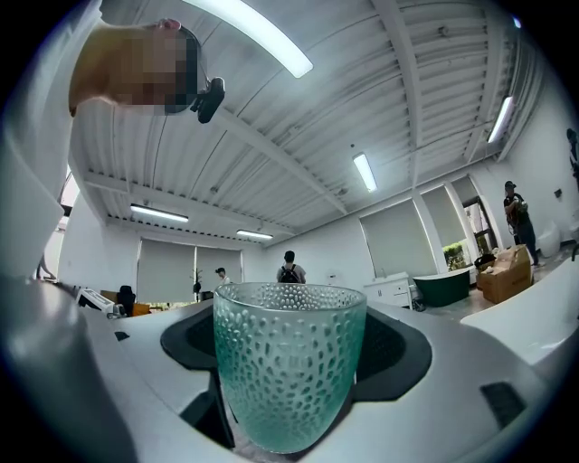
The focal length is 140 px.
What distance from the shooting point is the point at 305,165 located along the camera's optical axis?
2.09 m

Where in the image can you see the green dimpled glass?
[289, 366]

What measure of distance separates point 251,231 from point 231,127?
274.7 centimetres

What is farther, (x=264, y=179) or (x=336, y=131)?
(x=264, y=179)

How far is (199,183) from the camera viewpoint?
202.7cm

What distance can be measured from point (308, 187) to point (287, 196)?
0.51 m

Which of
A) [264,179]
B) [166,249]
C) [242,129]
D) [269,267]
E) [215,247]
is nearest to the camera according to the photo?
[242,129]

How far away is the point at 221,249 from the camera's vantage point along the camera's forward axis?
15.065ft

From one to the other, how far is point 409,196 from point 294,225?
3463 mm

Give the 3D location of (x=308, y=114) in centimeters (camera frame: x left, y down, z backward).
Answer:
(-21.6, -141.1, -129.0)

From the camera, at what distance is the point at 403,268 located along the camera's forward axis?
2.72 m

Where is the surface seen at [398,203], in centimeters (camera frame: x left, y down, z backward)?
(-285.8, -82.6, -300.9)

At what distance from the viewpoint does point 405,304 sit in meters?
2.08

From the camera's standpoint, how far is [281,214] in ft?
11.90

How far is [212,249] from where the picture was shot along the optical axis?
434.2 centimetres

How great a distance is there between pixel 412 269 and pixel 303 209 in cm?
312.6

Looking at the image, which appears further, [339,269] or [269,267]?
[269,267]

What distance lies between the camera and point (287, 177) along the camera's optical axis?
7.577 feet
